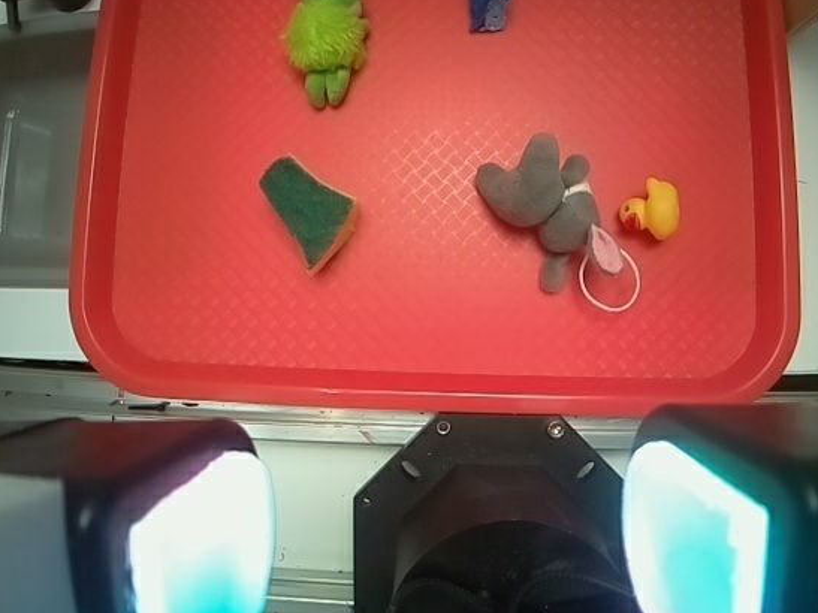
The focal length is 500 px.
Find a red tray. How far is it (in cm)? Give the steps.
Location: (423, 358)
Edge pixels: (82, 162), (791, 162)
Apparent span = 791 - 82 = 709 px
Actual span ≈ 41.3 cm
Depth = focal length * actual span / apparent span = 500 * 41.3 / 709 = 29.1 cm
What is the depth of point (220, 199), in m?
0.293
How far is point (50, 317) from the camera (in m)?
0.295
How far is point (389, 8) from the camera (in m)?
0.298
